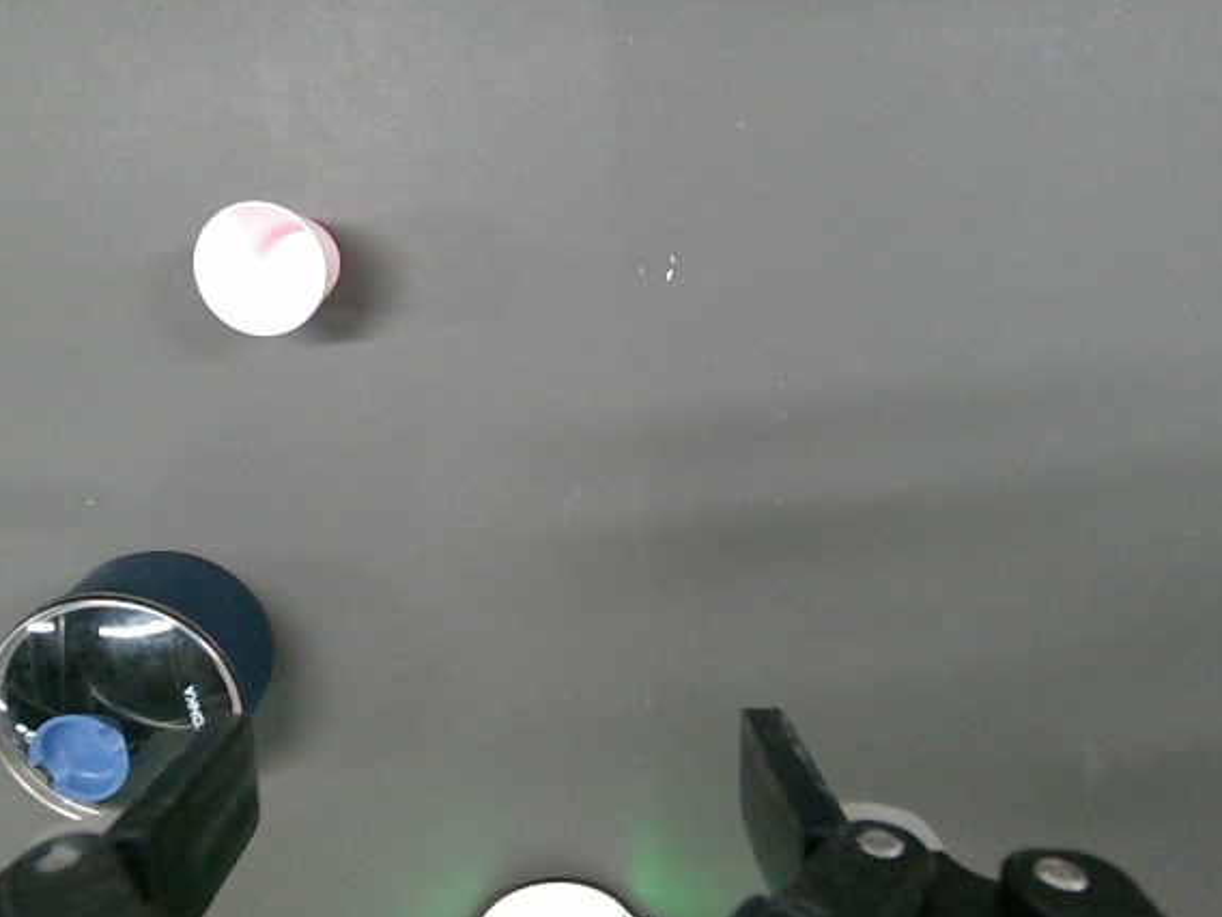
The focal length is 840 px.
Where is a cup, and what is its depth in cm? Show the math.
Position in the image: (263, 267)
Endpoints: (197, 237), (323, 300)
Apparent size = √((323 - 197)² + (300 - 237)²) = 141 px
Real size ≈ 8.1 cm
Distance from the camera = focal length × real size / apparent size = 840 × 8.1 / 141 = 48.3 cm
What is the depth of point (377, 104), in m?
0.532
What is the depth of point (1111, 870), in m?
0.097
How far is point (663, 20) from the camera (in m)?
0.519
